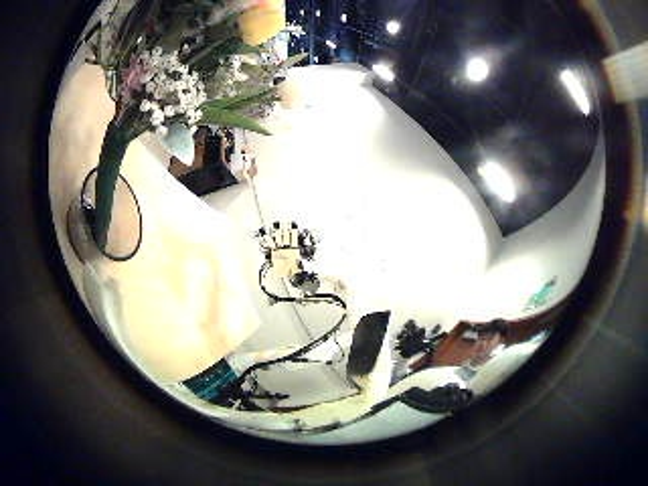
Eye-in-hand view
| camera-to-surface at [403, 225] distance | 1.5 m |
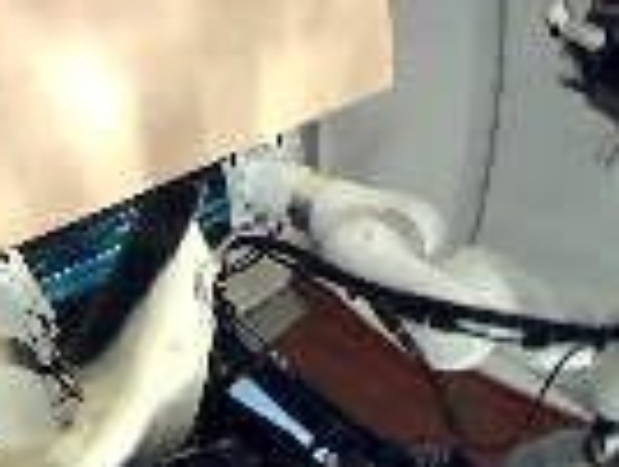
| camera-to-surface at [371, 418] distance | 1.4 m |
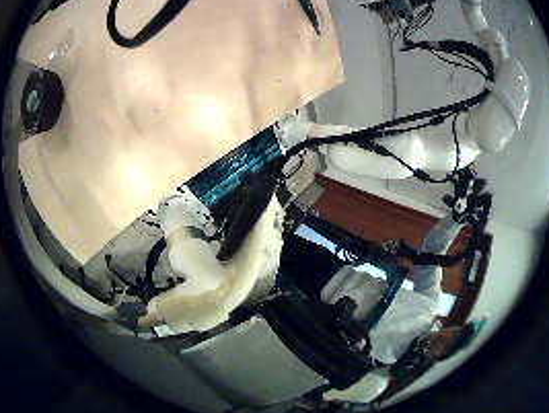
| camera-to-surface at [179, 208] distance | 0.4 m |
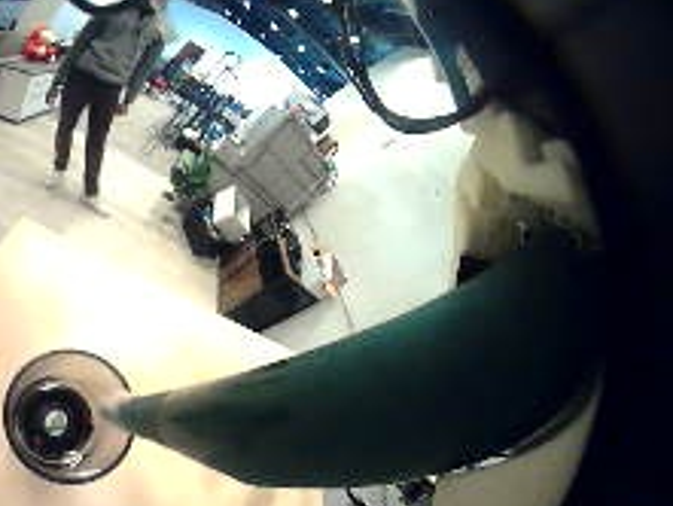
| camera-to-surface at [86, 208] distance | 0.9 m |
